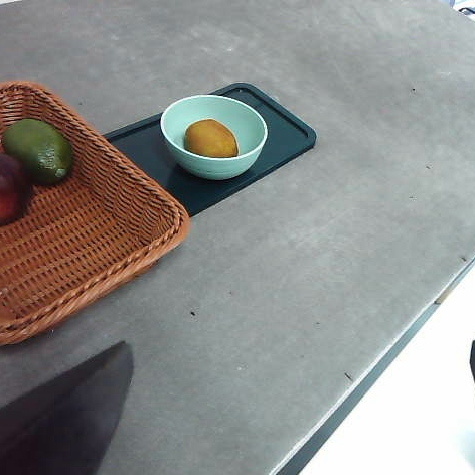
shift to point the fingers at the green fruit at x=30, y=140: 11 in left, 0 in up
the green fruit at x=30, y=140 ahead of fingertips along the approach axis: 14 in
